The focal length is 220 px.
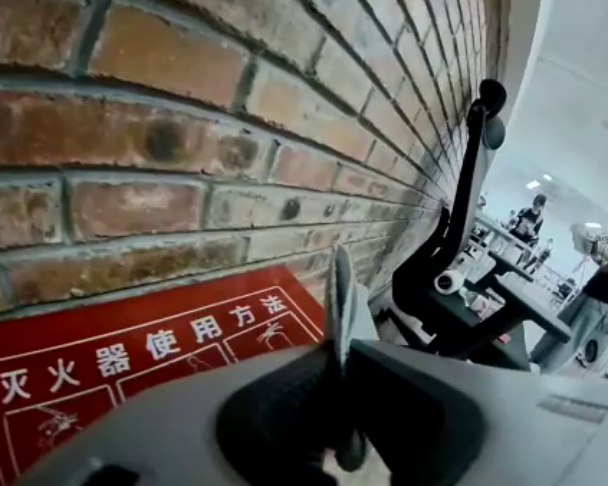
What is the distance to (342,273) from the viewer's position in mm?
107

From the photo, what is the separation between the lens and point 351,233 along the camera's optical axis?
1.586 ft

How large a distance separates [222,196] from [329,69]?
0.179 m

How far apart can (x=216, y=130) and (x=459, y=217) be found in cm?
61.3

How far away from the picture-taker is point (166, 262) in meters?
0.206

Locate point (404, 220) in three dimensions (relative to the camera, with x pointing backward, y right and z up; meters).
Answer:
(-0.767, 0.382, 0.085)

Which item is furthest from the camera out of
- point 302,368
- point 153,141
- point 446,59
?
point 446,59

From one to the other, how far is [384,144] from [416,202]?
0.476 metres

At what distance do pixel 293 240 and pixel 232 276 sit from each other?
0.125 m

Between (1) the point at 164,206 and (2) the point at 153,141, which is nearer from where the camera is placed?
(2) the point at 153,141

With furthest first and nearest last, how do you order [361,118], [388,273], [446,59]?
[388,273] > [446,59] > [361,118]

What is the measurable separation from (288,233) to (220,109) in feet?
0.638

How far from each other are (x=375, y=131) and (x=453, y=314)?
540mm

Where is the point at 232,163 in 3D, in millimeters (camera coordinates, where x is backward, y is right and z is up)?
(-198, -70, 75)

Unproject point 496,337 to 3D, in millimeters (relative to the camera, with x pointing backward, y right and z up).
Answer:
(-386, 462, -240)

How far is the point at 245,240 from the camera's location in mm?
269

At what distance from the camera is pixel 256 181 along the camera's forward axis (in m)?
0.230

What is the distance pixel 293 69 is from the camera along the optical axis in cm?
17.4

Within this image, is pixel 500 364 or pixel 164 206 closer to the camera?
pixel 164 206

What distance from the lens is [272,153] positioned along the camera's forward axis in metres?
0.221

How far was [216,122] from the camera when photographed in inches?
6.47

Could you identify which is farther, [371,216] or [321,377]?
[371,216]

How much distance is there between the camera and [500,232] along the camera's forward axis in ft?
3.088
